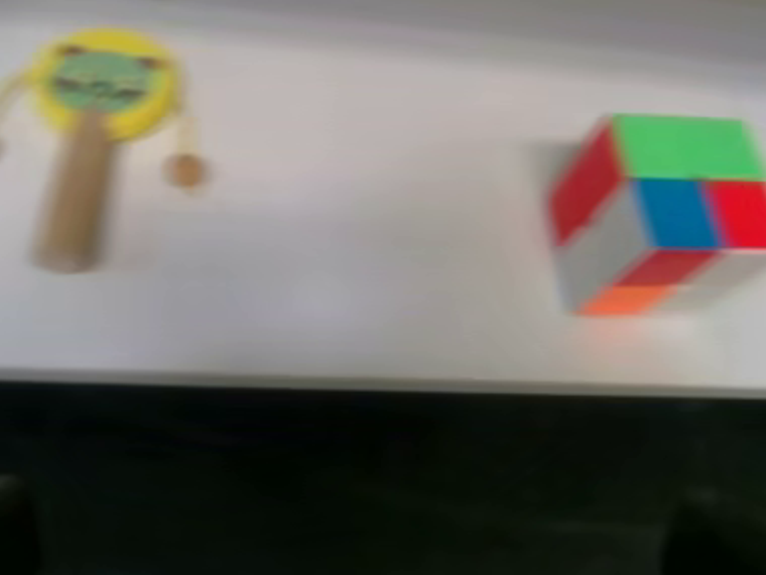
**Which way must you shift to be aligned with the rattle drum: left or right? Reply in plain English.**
Left, as far as I can tell.

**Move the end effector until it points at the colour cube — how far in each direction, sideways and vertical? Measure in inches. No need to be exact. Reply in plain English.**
Adjust 4 inches right and 0 inches up.

